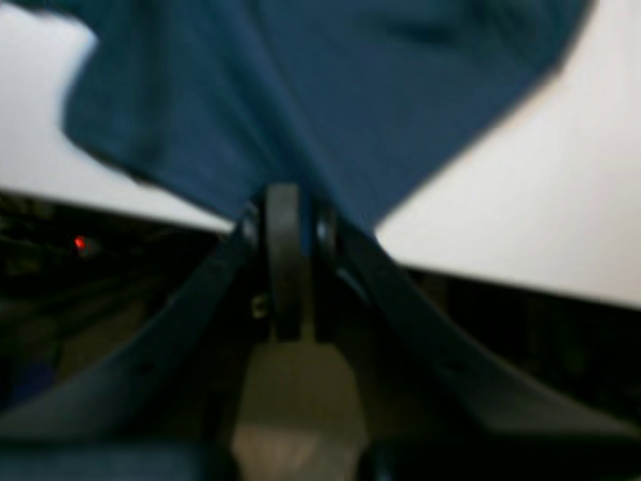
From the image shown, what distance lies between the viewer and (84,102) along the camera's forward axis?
0.160 metres

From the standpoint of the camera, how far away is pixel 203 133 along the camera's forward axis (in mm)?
168

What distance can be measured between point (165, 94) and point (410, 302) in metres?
0.151

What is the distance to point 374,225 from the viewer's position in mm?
184

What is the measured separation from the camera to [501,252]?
0.644 feet

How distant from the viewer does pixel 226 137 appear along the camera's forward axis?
0.171m

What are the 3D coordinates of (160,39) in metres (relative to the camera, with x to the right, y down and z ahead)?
(-0.073, -0.092, 0.164)

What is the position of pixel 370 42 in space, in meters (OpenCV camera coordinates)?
(0.024, -0.098, 0.182)

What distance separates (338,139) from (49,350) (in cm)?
33.3

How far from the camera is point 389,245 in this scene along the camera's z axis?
188 mm

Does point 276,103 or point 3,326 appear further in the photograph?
point 3,326

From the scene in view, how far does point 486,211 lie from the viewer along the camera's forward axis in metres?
0.194

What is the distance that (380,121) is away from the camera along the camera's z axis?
0.599 ft

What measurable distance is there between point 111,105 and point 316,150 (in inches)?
3.76

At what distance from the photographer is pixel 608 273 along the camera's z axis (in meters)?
0.205

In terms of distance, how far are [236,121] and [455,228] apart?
122mm

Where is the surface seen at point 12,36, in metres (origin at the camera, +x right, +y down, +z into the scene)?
(-0.141, -0.093, 0.158)

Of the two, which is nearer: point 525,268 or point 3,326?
point 525,268

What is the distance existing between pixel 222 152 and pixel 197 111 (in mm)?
22

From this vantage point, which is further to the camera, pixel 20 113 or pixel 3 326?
pixel 3 326

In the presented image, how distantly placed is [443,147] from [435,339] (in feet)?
0.474
